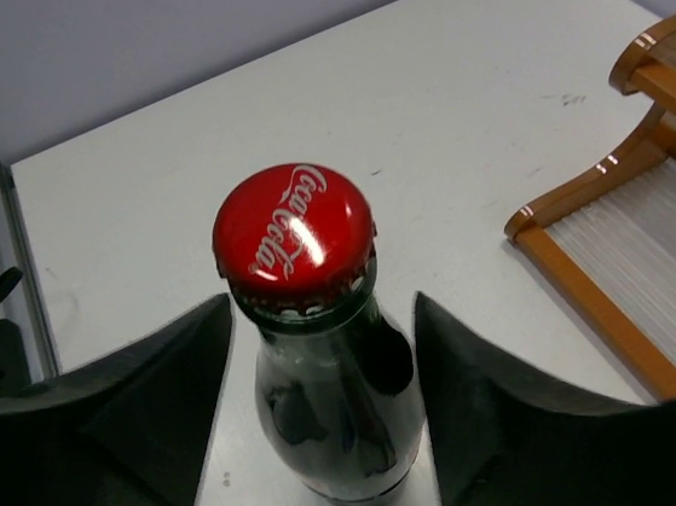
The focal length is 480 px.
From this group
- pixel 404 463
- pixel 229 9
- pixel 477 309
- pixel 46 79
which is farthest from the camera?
pixel 229 9

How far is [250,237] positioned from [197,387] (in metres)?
0.060

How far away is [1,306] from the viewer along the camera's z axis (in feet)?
1.309

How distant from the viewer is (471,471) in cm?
8.5

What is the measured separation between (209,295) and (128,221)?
0.118 meters

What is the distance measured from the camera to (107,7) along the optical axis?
17.05 inches

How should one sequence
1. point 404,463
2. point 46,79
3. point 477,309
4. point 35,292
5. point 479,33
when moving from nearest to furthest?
1. point 404,463
2. point 477,309
3. point 35,292
4. point 46,79
5. point 479,33

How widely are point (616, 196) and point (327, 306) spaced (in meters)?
0.412

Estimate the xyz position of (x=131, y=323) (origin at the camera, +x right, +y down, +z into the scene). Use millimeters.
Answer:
(-167, 57, 384)

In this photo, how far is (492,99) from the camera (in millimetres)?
482

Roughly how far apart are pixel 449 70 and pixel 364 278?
1.600 ft

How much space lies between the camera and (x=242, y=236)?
0.075 metres

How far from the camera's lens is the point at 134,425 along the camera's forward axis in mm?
84

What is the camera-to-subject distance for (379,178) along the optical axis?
17.35 inches

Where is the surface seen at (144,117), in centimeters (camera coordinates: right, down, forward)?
(-20.8, -14.6, 50.9)

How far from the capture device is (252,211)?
77 mm

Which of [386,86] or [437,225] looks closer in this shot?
[437,225]

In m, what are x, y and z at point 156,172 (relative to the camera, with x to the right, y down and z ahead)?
(-0.179, -0.080, 0.467)

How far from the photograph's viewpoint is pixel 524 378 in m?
0.083

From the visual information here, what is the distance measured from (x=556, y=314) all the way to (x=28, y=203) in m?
0.487

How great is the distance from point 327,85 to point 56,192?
0.296 m

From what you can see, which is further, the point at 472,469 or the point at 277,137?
the point at 277,137
